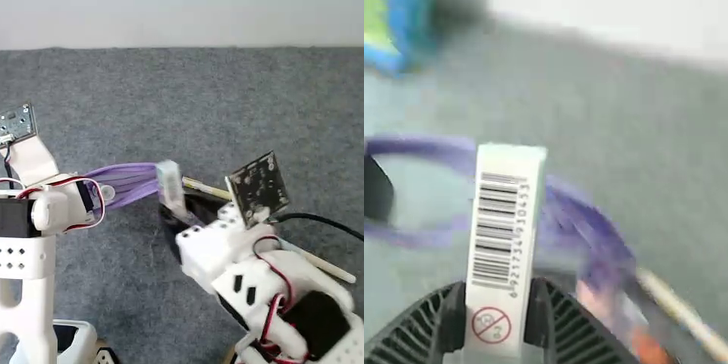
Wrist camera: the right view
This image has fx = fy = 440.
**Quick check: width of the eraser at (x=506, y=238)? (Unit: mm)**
17

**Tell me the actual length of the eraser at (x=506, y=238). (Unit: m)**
0.058

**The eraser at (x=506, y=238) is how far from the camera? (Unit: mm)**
118

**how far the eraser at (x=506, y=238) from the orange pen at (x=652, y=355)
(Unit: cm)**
22.1

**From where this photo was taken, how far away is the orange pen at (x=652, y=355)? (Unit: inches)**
11.7

